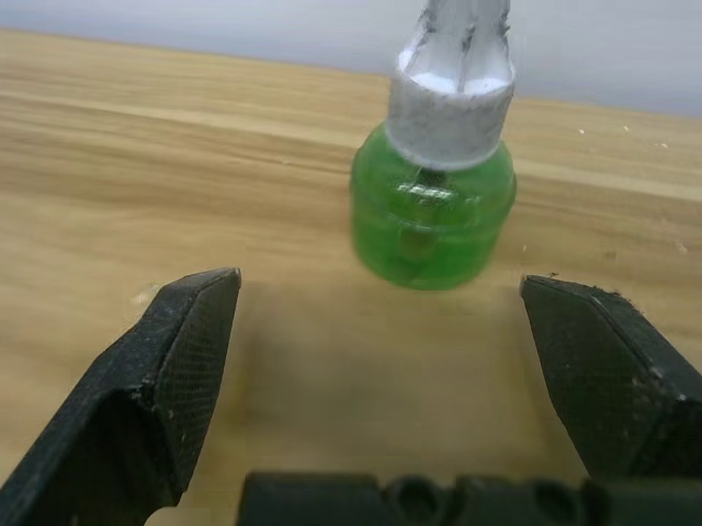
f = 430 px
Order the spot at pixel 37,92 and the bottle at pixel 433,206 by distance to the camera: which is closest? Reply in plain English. Out of the spot at pixel 37,92 and the bottle at pixel 433,206, closest to the camera is the bottle at pixel 433,206.
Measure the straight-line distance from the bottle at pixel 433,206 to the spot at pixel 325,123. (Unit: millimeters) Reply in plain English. The bottle at pixel 433,206 and the spot at pixel 325,123 are 85 mm apart.
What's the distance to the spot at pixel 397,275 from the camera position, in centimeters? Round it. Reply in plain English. The z-distance from the camera to the spot at pixel 397,275 is 11 cm.
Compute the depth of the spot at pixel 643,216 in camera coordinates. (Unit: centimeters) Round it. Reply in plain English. The distance between the lens and the spot at pixel 643,216 is 14 cm.
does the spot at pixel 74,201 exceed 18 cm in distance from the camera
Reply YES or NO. NO.
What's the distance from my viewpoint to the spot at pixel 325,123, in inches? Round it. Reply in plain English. The spot at pixel 325,123 appears at a camera distance of 7 in.
